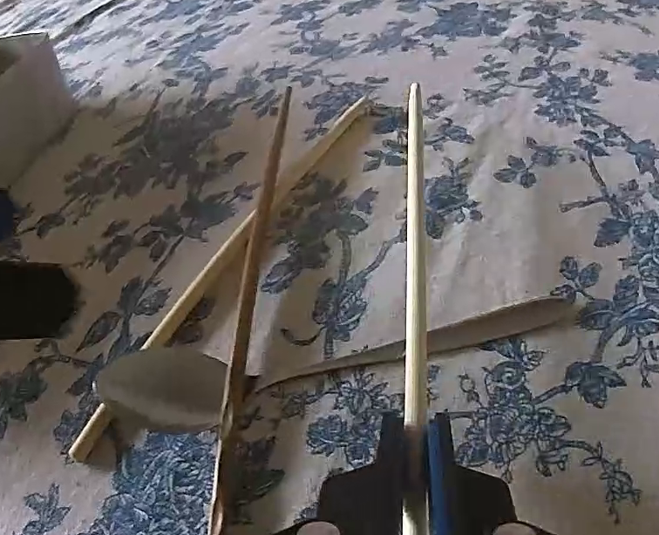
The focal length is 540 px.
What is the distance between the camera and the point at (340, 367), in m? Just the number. 0.156
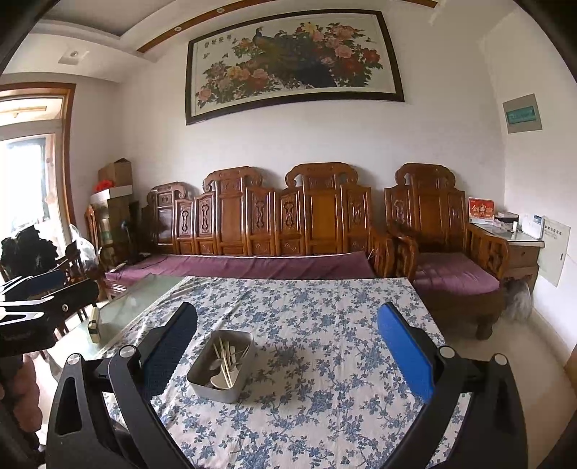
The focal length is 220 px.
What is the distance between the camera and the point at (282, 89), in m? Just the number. 1.403
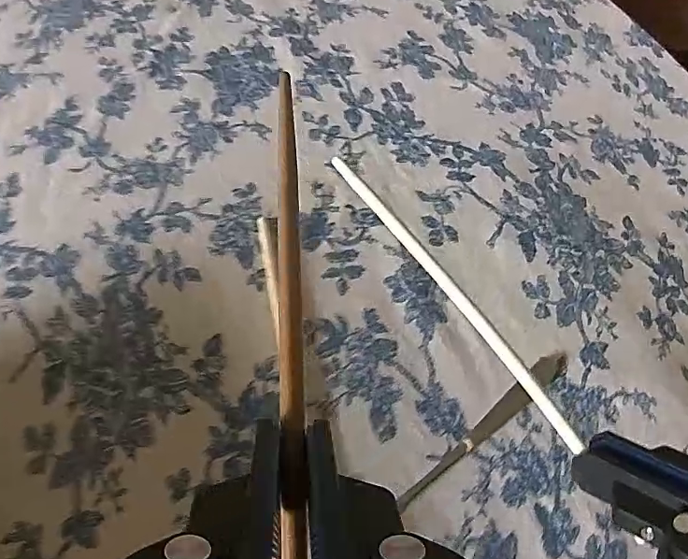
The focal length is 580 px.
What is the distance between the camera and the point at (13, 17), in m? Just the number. 0.366
